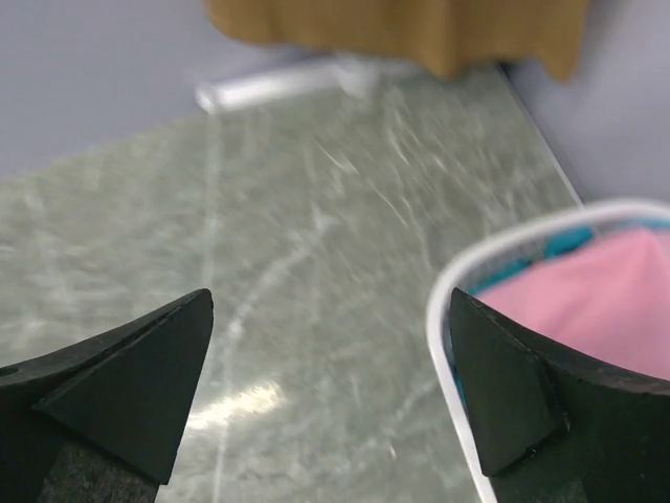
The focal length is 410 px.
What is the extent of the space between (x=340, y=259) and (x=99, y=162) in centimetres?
31.4

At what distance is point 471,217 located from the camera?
0.422 meters

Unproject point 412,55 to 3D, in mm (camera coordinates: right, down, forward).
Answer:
(66, -184, 388)

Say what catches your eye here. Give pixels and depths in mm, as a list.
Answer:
- white basket (438,314): 308 mm
- pink shirt (597,292): 278 mm

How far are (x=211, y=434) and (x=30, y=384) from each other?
1.149 feet

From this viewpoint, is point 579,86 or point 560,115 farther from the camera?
point 560,115

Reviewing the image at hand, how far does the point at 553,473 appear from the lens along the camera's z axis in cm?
7.5

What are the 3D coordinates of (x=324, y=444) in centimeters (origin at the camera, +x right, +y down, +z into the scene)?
(-1.7, 17.4, 36.5)

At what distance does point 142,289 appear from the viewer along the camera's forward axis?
0.428 meters

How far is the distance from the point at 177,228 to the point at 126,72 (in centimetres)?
17.1

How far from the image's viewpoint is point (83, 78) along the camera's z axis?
1.372 feet

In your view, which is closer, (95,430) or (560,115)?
(95,430)

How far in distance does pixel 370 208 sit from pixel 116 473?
36.7 centimetres

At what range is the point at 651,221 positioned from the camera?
31.4cm

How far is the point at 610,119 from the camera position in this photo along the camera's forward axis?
37.8cm

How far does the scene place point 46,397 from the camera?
0.067 metres

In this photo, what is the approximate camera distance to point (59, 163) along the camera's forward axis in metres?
0.490

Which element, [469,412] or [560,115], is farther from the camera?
[560,115]
